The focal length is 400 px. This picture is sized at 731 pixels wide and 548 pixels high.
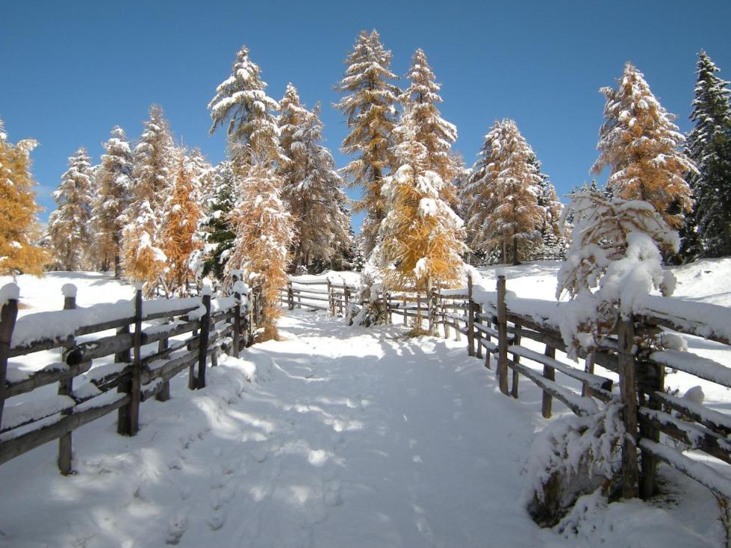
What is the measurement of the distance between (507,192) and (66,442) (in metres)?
30.8

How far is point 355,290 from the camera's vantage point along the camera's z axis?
2017 cm

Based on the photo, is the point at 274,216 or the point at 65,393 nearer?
the point at 65,393

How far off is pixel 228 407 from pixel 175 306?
1880 mm

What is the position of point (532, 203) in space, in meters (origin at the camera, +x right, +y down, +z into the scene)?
(12.40, -5.35, 30.09)

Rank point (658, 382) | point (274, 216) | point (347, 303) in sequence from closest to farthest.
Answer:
point (658, 382)
point (274, 216)
point (347, 303)

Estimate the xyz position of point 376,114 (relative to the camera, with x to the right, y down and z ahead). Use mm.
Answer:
(562, -8586, 20919)

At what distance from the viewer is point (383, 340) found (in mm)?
14228

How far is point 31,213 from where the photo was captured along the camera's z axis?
21367 mm

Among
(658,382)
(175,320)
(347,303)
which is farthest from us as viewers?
(347,303)

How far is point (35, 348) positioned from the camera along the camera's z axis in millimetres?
3180

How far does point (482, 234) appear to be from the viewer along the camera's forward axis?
31742 mm

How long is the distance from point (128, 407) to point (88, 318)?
4.73 ft

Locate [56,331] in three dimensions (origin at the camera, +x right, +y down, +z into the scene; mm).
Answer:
(-2666, 486, 3343)

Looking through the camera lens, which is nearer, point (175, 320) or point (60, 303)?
point (175, 320)

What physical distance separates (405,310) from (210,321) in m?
10.0

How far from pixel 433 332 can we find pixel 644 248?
34.8 feet

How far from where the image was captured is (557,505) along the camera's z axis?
12.0 ft

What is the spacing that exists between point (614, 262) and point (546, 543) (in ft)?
7.88

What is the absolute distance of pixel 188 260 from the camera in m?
20.4

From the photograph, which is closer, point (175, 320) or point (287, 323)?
point (175, 320)

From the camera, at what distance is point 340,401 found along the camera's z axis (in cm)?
727

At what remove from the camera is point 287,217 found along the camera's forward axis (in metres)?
14.2
